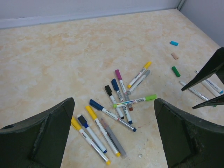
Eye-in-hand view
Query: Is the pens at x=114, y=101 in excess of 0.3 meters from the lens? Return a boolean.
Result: true
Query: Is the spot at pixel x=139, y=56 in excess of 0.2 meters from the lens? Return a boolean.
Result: true
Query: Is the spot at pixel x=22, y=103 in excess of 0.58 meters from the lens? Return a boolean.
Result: false
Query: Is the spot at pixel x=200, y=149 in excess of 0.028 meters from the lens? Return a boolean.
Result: true
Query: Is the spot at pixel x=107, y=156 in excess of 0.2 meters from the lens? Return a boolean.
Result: true
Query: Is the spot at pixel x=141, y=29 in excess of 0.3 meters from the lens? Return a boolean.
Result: true
